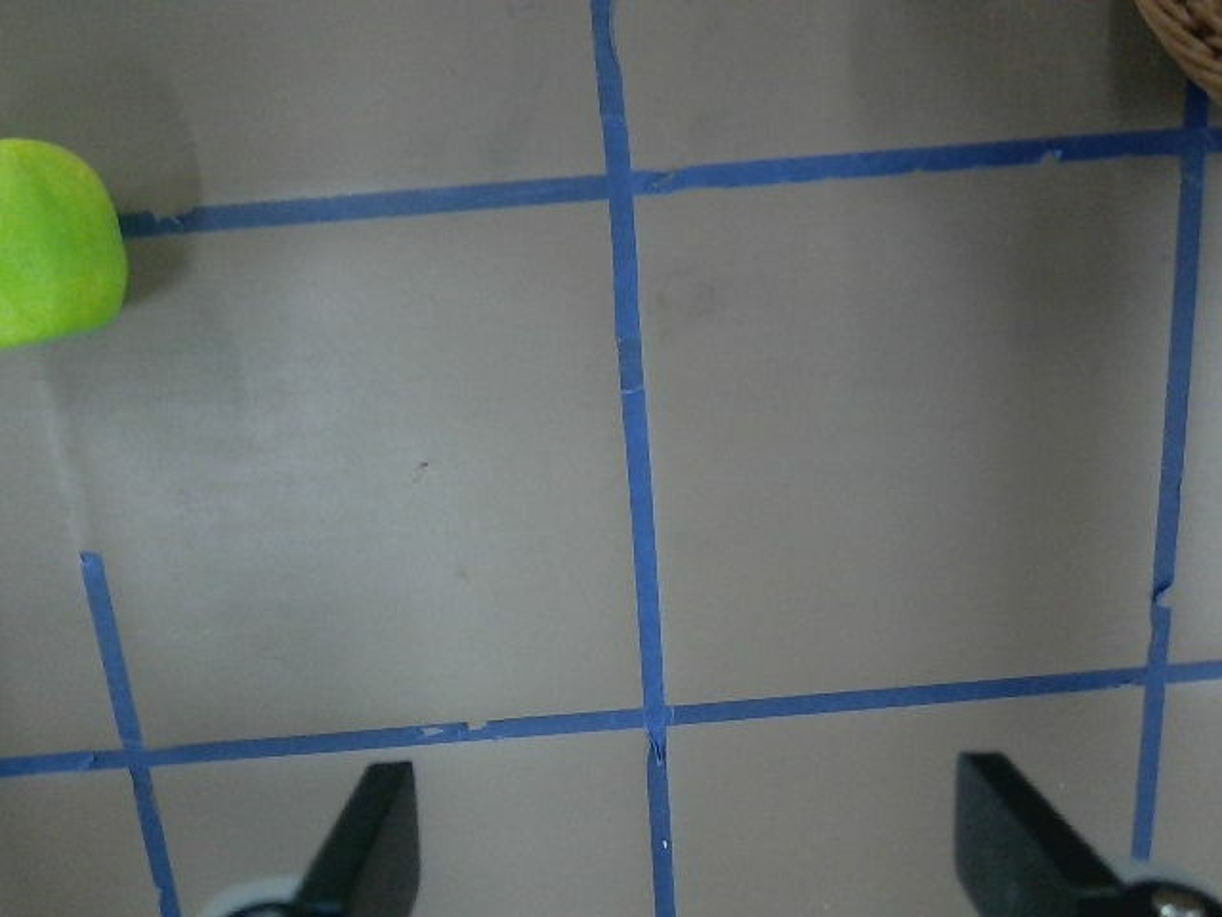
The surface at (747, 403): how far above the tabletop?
It's 0.000m up.

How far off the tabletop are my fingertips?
I'd estimate 0.237m.

